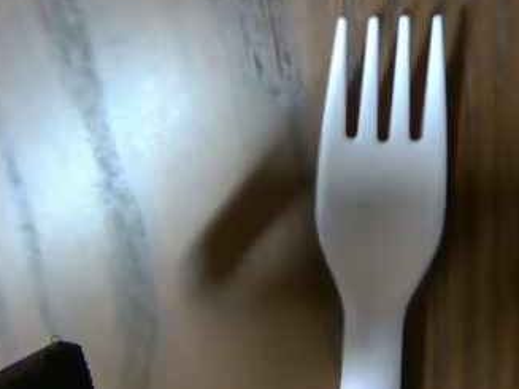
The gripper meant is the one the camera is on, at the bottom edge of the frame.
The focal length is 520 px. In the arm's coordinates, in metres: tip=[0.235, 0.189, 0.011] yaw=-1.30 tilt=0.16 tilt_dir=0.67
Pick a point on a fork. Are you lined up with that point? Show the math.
Fork: pixel (378, 223)
Spot straight below the gripper: (325, 302)
Gap right in the picture ≈ 0.011 m
Gap up in the picture ≈ 0.020 m
Picture right, in the arm's axes = (cos(yaw), sin(yaw)) = (cos(-1.30), sin(-1.30)) = (0.267, -0.964)
Picture up, in the arm's axes = (-sin(yaw), cos(yaw)) = (0.964, 0.267)
Move = gap right × picture right + gap up × picture up = 0.011 × (0.267, -0.964) + 0.020 × (0.964, 0.267) = (0.022, -0.005) m
Target = tip + move = (0.235, 0.189) + (0.022, -0.005) = (0.257, 0.184) m
Distance to move = √(0.022² + (-0.005)²) = 0.023 m
Lined up (within 0.02 m)? 0.023 ≥ 0.02, so no
